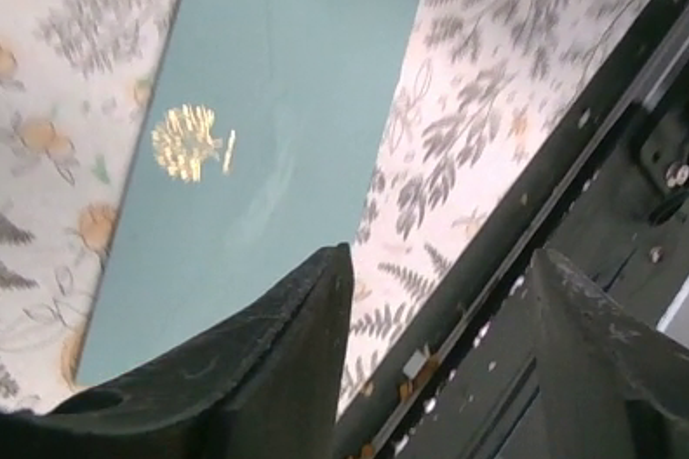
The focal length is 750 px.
Operator: Find a gold emblem and give the pixel.
Robot: column 190, row 141
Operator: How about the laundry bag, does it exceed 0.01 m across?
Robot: laundry bag not visible
